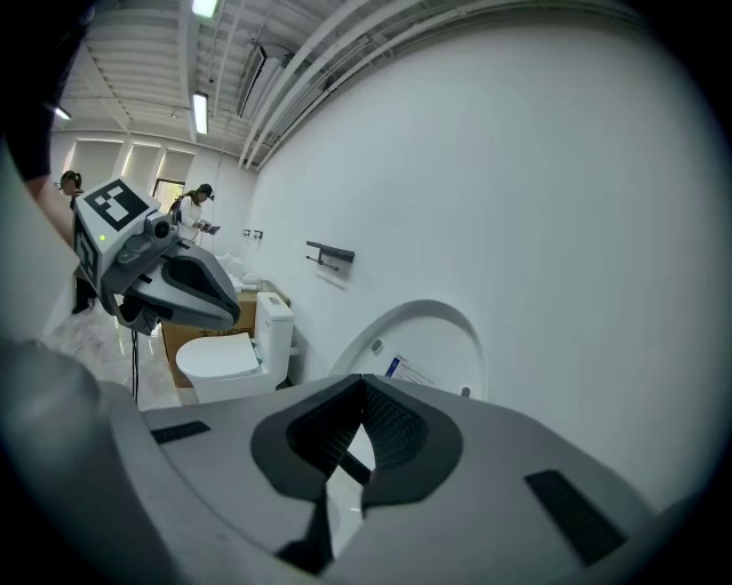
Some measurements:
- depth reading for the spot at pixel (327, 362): 34in
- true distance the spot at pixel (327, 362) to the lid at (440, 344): 25in
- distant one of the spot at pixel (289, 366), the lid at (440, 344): The spot at pixel (289, 366)
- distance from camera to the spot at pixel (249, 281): 49in
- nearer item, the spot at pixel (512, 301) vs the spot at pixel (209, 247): The spot at pixel (512, 301)
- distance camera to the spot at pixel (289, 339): 34in
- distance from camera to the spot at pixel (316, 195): 42in
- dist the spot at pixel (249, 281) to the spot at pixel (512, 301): 62in
